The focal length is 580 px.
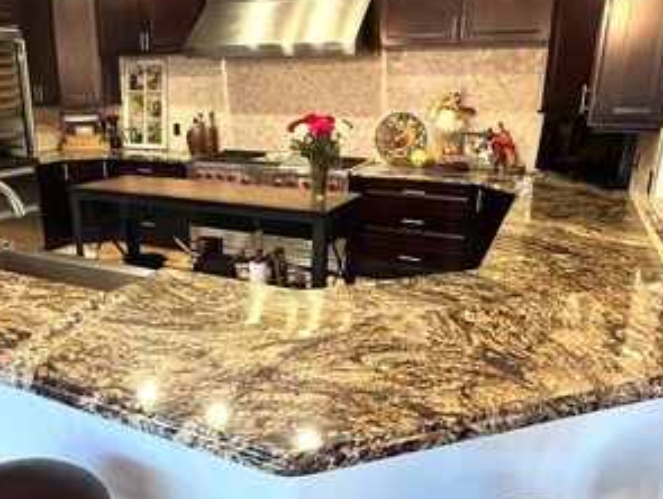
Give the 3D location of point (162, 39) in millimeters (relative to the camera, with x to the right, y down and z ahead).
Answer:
(-1520, -1861, 4977)

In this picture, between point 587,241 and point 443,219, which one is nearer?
point 587,241

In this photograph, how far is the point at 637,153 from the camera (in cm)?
339

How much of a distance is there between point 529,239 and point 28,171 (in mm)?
4039

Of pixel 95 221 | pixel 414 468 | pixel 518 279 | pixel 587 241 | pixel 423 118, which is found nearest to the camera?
pixel 414 468

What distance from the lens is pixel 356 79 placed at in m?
4.78

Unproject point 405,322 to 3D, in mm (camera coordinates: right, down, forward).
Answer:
(158, 167, 1343)

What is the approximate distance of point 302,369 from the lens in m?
1.11

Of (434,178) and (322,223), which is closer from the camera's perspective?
(322,223)

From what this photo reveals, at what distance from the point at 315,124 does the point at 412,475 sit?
2384 mm

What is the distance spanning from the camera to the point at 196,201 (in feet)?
11.4

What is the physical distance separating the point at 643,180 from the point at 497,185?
2.80ft

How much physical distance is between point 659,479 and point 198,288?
4.18 feet

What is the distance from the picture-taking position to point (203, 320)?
1.33 metres

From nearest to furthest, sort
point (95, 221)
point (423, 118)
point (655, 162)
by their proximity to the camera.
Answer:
1. point (655, 162)
2. point (95, 221)
3. point (423, 118)

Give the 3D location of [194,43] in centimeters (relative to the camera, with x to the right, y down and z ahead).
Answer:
(-116, -169, 466)

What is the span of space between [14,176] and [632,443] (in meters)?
4.55

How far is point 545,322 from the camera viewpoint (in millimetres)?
1367

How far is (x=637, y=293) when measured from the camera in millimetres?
1592

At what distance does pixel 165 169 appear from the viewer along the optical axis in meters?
4.97

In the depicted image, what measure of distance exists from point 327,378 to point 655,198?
2.47 metres

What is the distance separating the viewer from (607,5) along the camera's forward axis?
2.96 metres

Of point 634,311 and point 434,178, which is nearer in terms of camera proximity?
point 634,311
